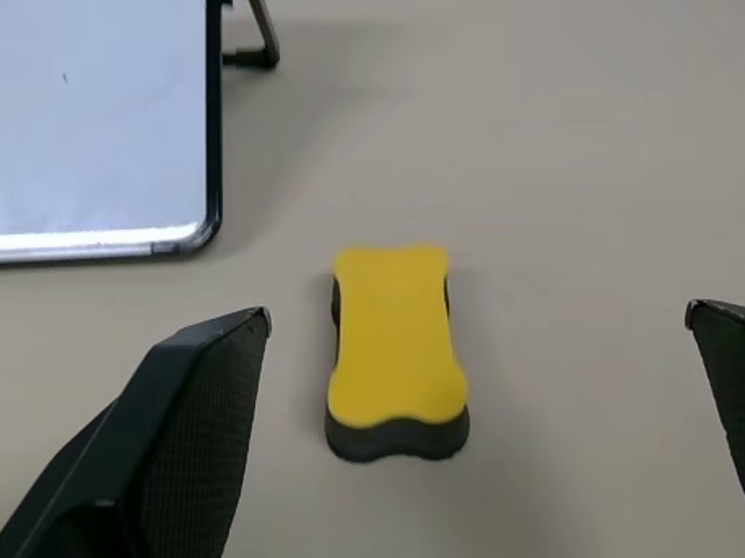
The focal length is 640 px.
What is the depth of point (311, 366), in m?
0.192
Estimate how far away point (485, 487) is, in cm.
16.5
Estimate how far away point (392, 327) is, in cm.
18.1
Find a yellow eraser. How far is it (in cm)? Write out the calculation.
Position in the image: (397, 387)
Edges: (338, 356), (452, 352)
Apparent size = sqrt((452 - 338)**2 + (356 - 352)**2) = 114 px
Actual size ~ 3.1 cm
Depth = focal length * actual size / apparent size = 640 * 3.1 / 114 = 17.4 cm
